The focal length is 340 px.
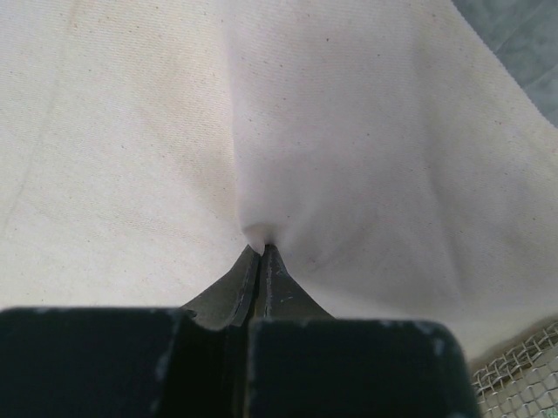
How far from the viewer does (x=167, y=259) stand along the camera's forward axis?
0.535ft

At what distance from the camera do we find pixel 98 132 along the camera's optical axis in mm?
134

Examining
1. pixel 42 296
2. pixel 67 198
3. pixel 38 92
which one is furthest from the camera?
pixel 42 296

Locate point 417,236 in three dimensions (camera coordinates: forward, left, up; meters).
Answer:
(0.138, -0.057, -0.010)

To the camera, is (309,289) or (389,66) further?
(309,289)

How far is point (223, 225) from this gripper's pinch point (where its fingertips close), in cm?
2.1

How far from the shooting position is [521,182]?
12.3 centimetres

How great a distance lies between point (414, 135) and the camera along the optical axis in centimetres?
12.0

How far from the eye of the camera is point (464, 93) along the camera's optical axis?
4.40 inches

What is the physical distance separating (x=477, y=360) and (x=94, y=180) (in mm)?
197

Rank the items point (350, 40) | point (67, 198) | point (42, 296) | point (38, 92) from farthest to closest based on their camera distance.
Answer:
1. point (42, 296)
2. point (67, 198)
3. point (38, 92)
4. point (350, 40)

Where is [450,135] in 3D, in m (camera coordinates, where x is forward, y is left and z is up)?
(0.119, -0.060, 0.027)

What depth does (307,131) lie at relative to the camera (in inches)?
4.91

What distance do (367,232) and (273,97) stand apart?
6.6cm

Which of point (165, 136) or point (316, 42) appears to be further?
point (165, 136)

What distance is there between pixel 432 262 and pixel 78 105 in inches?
6.12

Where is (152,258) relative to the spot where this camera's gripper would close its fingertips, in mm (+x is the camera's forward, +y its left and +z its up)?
(14, 54, -5)

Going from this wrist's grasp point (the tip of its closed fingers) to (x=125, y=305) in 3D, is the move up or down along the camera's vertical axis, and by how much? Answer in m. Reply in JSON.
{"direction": "down", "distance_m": 0.033}

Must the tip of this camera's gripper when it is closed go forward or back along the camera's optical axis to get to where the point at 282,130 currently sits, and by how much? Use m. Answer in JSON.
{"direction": "back", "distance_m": 0.024}

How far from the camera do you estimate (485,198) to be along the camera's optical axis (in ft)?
0.42

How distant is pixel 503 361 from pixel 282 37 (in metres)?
0.17

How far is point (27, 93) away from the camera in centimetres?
13.0

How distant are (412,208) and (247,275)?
71mm

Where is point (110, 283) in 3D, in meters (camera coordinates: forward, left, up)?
(0.175, 0.086, -0.037)

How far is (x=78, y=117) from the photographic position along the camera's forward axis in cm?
13.2

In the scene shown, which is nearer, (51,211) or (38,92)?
(38,92)
